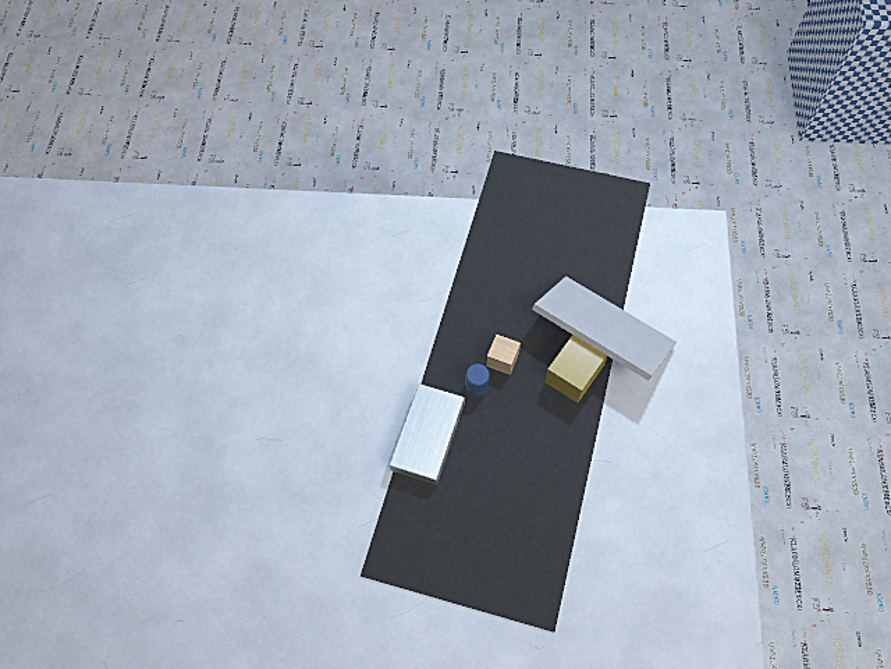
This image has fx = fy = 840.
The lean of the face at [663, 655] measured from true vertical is 90°.
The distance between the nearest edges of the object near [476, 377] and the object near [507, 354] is 14 mm.
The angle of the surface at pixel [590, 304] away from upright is 60°.
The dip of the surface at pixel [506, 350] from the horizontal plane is 1°.
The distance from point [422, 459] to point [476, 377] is 108 mm.
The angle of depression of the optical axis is 64°.
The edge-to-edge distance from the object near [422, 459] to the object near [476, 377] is 13 mm.
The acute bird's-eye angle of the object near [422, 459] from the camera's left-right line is 72°.
